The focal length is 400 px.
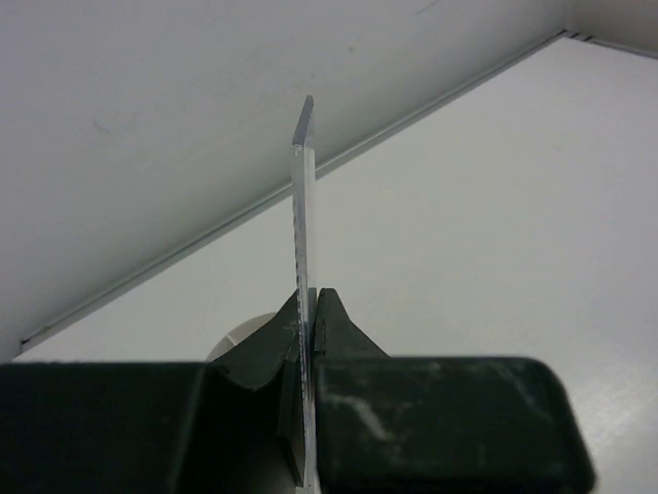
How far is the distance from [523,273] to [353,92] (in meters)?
0.42

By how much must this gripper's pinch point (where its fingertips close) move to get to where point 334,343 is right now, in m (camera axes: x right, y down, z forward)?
(0.007, 0.004, -0.058)

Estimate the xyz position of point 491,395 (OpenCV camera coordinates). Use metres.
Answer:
(0.013, 0.012, 0.032)

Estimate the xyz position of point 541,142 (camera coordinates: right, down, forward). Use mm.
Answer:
(315, -165, 599)

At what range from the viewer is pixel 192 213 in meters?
0.68

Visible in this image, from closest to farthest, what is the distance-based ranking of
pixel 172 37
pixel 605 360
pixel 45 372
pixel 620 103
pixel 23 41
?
pixel 45 372 → pixel 605 360 → pixel 23 41 → pixel 172 37 → pixel 620 103

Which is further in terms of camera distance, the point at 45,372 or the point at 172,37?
the point at 172,37

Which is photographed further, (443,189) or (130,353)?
(443,189)

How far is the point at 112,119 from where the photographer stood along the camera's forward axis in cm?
54.3

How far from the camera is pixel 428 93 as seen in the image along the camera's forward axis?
76.8 cm

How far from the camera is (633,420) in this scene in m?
0.34

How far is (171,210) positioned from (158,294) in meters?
0.14

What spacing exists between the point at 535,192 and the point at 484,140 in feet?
0.46

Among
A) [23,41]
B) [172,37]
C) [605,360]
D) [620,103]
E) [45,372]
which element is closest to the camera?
[45,372]

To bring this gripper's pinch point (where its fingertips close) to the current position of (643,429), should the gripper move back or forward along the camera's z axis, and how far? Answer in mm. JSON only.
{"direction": "forward", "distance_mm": 188}

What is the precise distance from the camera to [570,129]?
1.979 ft

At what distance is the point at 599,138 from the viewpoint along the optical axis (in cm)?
57.4

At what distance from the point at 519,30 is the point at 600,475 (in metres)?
0.79

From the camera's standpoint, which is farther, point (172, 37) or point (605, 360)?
point (172, 37)

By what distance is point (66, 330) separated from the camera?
59.5 centimetres

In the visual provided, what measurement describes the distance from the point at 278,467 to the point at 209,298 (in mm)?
521

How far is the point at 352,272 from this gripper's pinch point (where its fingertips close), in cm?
38.1

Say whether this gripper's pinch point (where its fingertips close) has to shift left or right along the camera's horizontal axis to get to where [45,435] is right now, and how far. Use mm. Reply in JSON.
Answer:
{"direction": "left", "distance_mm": 16}

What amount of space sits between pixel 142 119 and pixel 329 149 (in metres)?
0.32

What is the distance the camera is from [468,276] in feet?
1.57

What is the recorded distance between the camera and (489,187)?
0.56 meters

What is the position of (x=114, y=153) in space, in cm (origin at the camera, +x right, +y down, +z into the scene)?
(-30.9, -14.1, 56.7)
